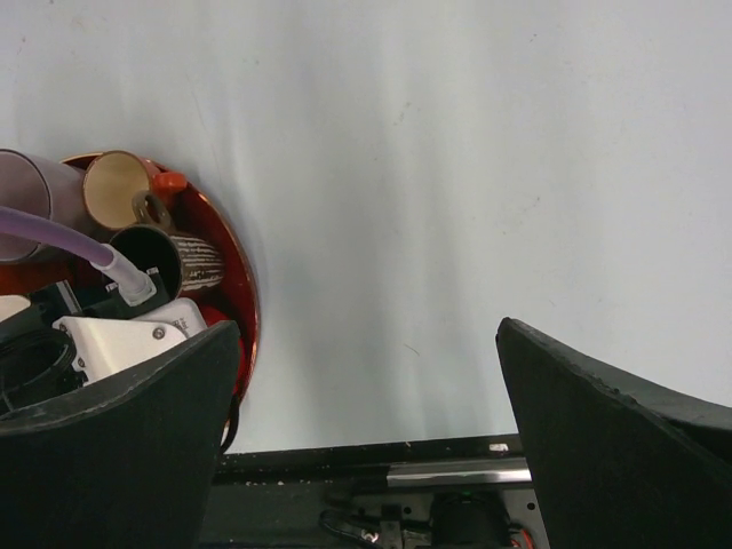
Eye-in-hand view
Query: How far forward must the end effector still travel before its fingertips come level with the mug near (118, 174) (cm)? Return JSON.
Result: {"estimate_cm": 21.5}
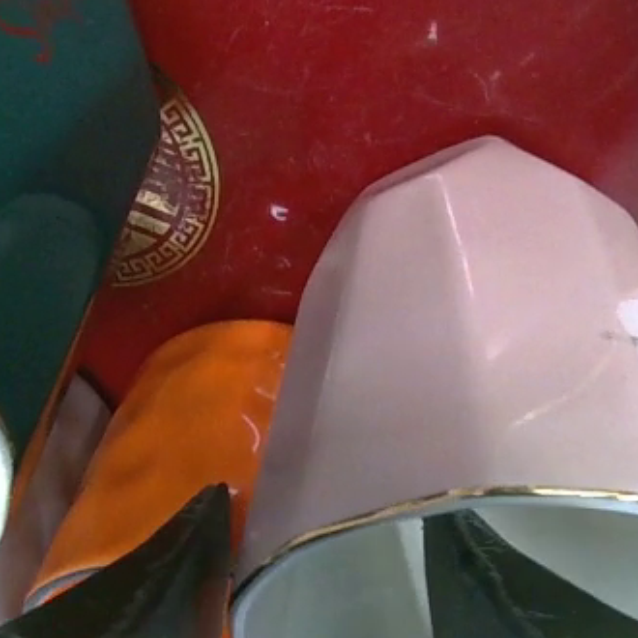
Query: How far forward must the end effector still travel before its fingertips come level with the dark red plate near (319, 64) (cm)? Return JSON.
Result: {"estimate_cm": 8.0}
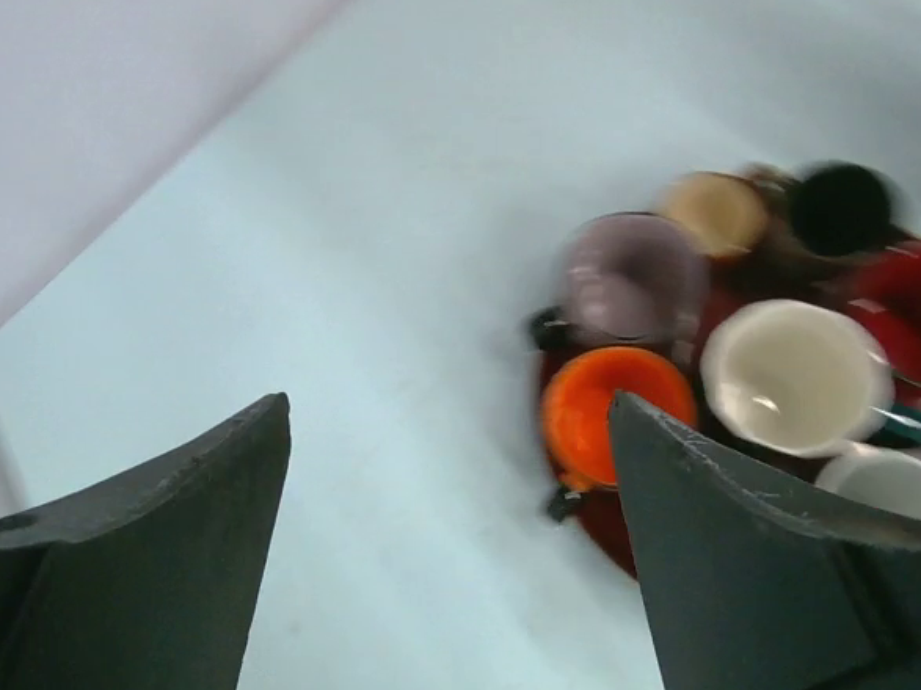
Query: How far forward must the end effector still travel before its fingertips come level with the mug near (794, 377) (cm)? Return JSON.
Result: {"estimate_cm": 10.9}
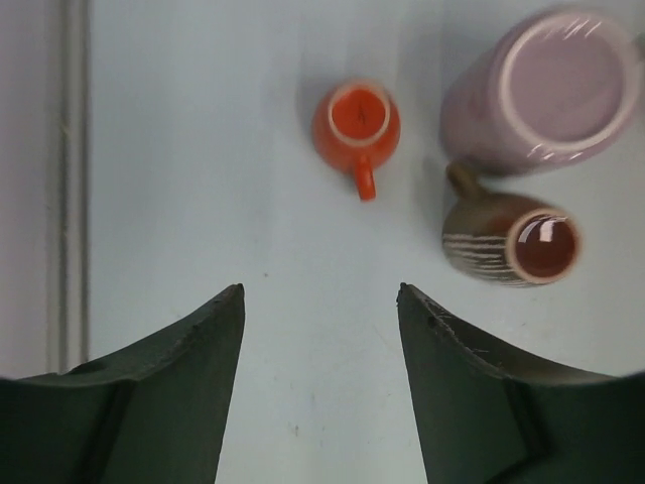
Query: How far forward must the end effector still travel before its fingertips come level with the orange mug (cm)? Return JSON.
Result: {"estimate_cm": 12.9}
